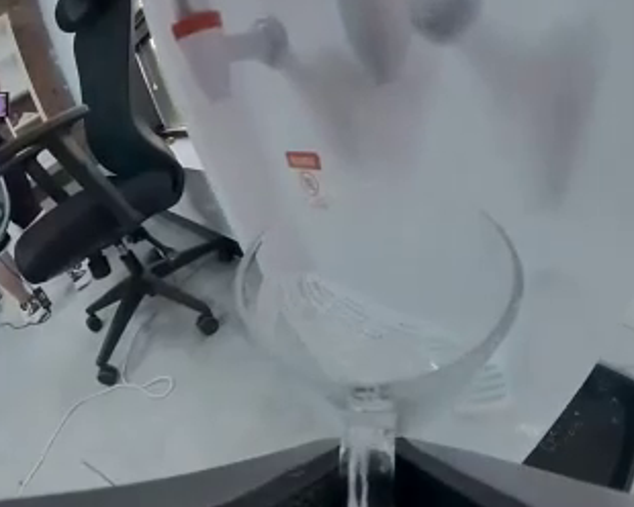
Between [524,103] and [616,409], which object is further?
[616,409]

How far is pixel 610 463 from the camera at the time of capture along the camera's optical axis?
0.872 ft

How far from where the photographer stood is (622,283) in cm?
7.7

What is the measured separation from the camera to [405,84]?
0.123 meters

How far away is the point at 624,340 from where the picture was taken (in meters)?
0.297

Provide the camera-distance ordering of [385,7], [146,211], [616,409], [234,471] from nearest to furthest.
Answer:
1. [234,471]
2. [385,7]
3. [616,409]
4. [146,211]

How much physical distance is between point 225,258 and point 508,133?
126.7 cm

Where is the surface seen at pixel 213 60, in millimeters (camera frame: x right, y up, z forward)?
(-57, 100, 151)

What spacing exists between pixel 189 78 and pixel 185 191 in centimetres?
120.4

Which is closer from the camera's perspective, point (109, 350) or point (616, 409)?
point (616, 409)

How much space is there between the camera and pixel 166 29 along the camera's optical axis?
18.8 centimetres

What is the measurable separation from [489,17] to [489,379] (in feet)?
0.634

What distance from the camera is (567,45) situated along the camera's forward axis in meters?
0.063

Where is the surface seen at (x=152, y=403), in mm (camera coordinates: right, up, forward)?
(-493, -417, 813)

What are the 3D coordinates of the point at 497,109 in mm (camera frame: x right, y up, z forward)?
(63, 55, 95)

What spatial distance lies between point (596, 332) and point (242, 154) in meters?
0.254

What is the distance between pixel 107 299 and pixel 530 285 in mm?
1402

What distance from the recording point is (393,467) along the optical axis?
0.264ft

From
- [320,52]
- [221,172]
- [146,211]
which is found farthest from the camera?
[146,211]

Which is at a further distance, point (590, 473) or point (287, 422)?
point (287, 422)

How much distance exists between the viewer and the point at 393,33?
114 mm

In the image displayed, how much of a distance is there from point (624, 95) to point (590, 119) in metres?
0.013

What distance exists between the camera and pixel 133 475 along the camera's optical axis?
0.651m
